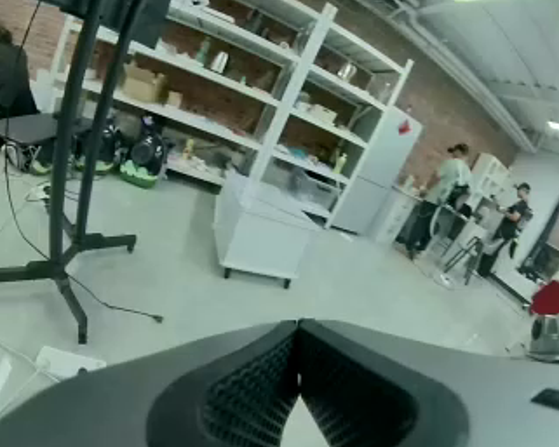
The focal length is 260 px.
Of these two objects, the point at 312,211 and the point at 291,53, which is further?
the point at 312,211

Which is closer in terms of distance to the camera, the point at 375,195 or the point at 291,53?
the point at 291,53

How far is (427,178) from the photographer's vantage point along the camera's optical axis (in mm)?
3639

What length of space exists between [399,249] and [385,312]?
73.12 inches

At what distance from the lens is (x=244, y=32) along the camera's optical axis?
1728 mm

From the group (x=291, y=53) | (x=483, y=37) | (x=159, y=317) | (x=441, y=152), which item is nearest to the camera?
(x=159, y=317)

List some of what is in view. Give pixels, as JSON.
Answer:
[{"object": "stand", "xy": [87, 133]}]

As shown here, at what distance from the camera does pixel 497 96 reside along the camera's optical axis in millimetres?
2860

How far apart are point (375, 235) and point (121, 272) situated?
286.9cm

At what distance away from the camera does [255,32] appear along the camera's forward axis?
181.5 cm

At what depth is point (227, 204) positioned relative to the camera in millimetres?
1733

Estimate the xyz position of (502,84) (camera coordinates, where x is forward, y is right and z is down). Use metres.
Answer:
(2.763, 3.284, -1.986)

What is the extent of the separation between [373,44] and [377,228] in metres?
2.277

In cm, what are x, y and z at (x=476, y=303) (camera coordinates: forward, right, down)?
(272.4, 241.0, 104.9)

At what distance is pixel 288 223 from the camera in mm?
1424

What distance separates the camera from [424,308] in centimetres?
209.1

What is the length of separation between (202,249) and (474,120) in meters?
4.404

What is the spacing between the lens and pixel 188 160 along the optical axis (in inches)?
91.21
